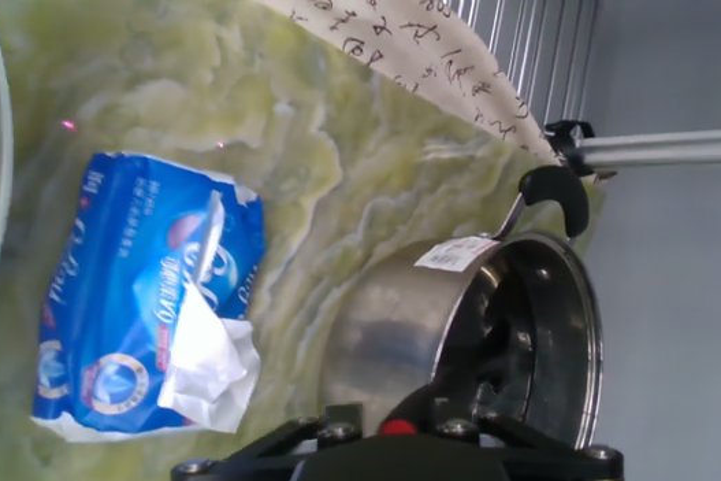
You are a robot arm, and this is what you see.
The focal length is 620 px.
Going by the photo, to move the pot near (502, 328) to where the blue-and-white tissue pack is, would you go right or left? Left.
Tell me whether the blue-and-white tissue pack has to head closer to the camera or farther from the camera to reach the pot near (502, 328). Farther.
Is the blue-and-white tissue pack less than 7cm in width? No.
